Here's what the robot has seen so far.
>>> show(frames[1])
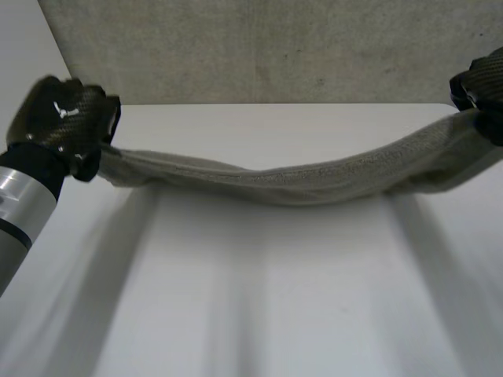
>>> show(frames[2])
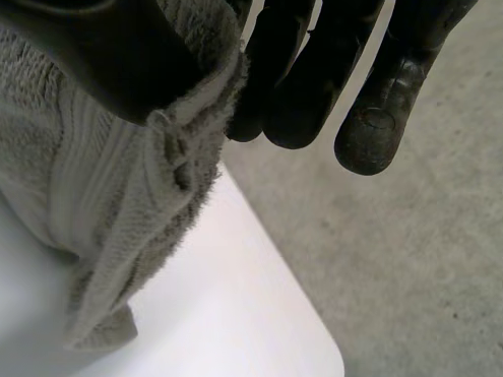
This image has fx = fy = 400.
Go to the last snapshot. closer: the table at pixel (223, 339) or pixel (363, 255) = The table at pixel (223, 339)
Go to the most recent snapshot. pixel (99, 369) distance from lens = 36.3cm
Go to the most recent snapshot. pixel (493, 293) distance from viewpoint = 62.9cm
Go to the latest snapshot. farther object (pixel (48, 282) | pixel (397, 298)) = Pixel (397, 298)
